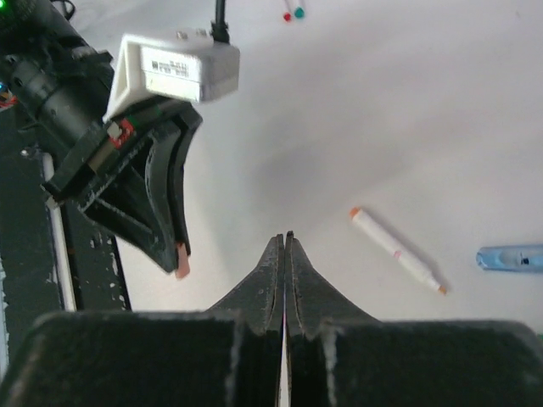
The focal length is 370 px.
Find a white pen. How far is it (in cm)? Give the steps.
Pixel: (409, 260)
Edge pixels: (351, 209), (445, 294)
Apparent span = √((445 - 351)² + (294 - 209)²) = 127 px
Real span ≈ 11.5 cm
Distance = focal length × real span / apparent span = 370 × 11.5 / 127 = 33.5 cm
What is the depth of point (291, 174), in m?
0.388
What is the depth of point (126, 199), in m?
0.254
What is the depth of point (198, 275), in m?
0.360
